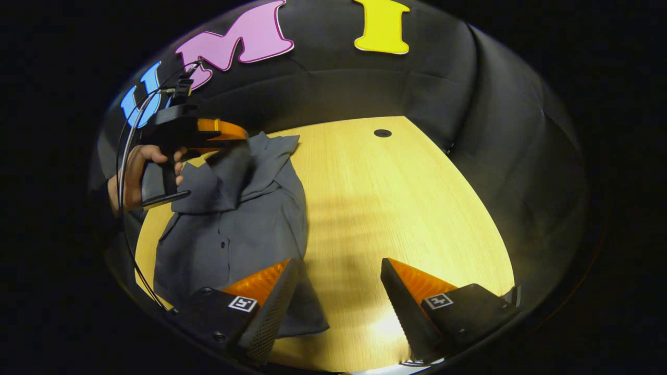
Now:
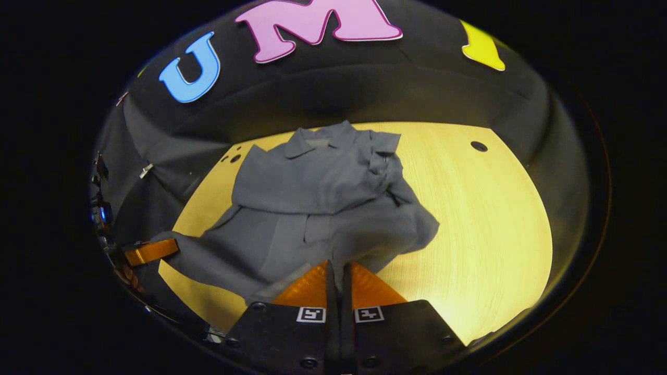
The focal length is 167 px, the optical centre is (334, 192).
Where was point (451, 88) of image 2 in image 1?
[350, 84]
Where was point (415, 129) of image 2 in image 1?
[322, 129]
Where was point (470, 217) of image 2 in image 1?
[368, 194]
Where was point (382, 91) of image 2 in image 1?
[286, 101]
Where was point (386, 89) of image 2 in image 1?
[289, 98]
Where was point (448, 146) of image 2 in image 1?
[351, 137]
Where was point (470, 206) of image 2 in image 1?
[368, 184]
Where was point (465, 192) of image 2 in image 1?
[363, 173]
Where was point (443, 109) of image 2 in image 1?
[347, 106]
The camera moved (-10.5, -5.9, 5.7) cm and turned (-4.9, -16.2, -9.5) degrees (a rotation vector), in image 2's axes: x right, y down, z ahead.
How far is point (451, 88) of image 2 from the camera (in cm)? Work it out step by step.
Match in image 1: (350, 84)
Lens distortion: too large to triangulate
Depth by eye ≈ 28.9 cm
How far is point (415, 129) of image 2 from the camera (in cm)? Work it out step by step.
Match in image 1: (322, 129)
Lens distortion: too large to triangulate
Depth by eye ≈ 44.9 cm
